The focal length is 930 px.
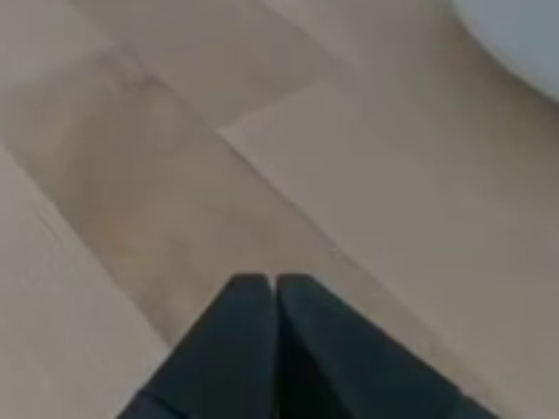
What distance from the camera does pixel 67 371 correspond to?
0.542 feet

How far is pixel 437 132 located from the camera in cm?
21.5

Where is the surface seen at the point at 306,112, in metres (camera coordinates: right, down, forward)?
(0.006, -0.023, 0.216)

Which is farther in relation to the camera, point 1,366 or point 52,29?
point 52,29

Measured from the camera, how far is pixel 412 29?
0.240 meters

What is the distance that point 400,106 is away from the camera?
0.722 ft

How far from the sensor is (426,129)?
0.215m

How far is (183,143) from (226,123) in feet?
0.039

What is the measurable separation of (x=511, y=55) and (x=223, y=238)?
0.077 metres

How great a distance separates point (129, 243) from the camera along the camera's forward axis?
0.186 metres

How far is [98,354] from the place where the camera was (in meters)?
0.168

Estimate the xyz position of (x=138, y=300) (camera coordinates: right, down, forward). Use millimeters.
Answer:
(-27, 17, 177)

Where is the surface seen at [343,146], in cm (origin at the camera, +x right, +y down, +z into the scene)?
(1.4, -1.4, 21.0)

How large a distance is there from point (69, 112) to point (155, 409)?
0.149 metres

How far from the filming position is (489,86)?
0.227 m

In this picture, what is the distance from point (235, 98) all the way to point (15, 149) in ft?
0.172

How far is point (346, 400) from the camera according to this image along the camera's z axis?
75mm

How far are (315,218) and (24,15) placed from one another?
0.099 m

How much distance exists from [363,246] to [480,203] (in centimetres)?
2.9
